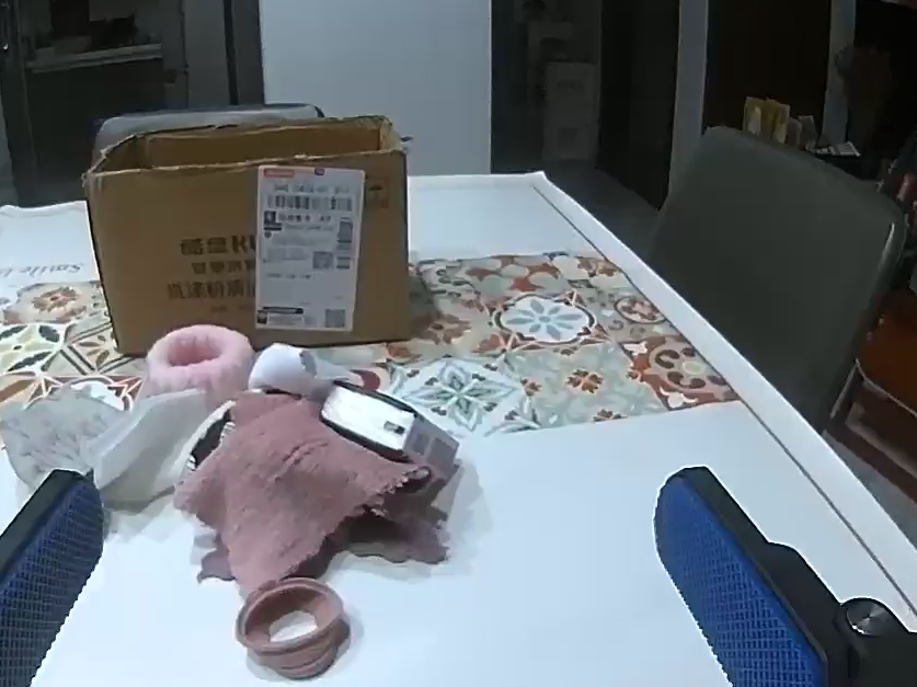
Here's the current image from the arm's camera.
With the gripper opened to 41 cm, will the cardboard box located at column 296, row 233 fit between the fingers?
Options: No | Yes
Yes

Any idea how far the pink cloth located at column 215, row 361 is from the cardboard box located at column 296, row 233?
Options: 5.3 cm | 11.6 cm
11.6 cm

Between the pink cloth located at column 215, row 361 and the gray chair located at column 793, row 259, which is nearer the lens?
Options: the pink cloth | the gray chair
the pink cloth

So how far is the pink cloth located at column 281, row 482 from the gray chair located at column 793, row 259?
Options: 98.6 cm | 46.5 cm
46.5 cm

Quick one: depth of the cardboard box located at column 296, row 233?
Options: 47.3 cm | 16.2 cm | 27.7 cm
47.3 cm

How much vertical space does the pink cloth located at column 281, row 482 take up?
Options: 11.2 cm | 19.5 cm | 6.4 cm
6.4 cm

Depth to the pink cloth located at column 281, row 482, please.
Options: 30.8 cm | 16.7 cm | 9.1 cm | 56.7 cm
30.8 cm

